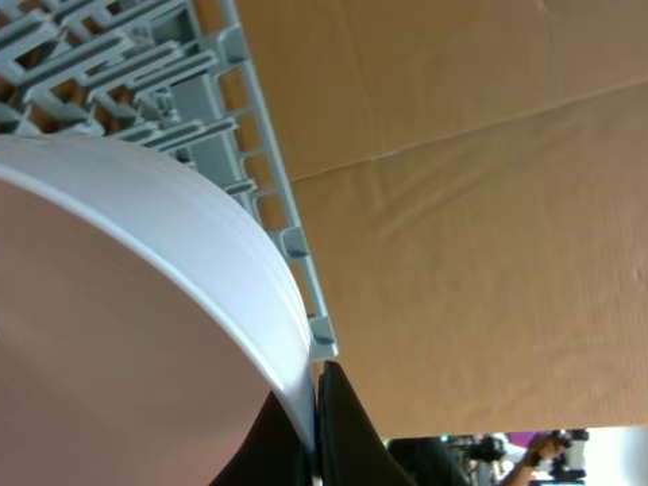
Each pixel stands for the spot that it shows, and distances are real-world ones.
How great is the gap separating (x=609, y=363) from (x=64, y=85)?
2.090 ft

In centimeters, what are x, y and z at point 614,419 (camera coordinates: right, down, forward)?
(36.3, 22.0, 56.2)

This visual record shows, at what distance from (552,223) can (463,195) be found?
0.103 metres

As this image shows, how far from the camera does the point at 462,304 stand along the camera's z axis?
566 millimetres

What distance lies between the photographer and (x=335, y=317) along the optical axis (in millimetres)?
616

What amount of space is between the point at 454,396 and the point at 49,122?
569 millimetres

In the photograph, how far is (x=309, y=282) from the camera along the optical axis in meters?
0.430

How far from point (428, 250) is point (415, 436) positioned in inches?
11.39

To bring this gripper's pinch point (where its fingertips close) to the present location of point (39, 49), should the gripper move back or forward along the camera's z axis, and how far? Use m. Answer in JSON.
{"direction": "forward", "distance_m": 0.183}

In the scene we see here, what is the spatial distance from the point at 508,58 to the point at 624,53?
10.6cm

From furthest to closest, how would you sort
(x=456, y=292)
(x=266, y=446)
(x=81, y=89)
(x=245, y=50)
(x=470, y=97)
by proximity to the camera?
1. (x=456, y=292)
2. (x=470, y=97)
3. (x=245, y=50)
4. (x=81, y=89)
5. (x=266, y=446)

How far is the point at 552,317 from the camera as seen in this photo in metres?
0.543

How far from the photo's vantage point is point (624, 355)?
0.535 metres

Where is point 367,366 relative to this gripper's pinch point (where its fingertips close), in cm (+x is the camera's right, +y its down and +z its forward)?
(6.7, 14.2, 53.4)

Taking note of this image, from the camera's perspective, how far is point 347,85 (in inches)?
20.31

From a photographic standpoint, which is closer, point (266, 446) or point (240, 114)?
point (266, 446)

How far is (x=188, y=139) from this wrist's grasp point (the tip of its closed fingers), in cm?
32.2

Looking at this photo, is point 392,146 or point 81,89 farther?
point 392,146

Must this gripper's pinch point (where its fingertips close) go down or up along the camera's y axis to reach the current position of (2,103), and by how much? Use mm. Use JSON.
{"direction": "up", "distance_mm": 115}

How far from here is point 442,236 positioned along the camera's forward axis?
0.545 metres

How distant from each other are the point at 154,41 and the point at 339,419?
1.341 ft

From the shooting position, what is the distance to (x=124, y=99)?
34.4 cm

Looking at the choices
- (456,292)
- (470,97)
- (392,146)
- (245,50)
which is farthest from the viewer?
(456,292)

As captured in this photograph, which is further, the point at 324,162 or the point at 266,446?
the point at 324,162

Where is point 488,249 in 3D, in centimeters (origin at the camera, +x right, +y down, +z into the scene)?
(19.7, 0.7, 53.7)

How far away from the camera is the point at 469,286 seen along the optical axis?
0.557 metres

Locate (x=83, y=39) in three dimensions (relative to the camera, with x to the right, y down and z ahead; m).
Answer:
(-0.184, -0.155, 0.322)
